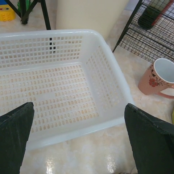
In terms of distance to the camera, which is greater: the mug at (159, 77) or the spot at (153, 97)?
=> It's the spot at (153, 97).
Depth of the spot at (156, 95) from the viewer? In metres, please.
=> Somewhere near 0.514 m.
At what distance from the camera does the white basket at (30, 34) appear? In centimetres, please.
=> Close to 36.4 cm.
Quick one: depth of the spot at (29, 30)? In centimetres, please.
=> I'd say 50.9 cm.
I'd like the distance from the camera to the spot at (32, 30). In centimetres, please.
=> About 51.3 cm.
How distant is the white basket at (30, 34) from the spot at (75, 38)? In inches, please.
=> The distance is about 4.6 in.
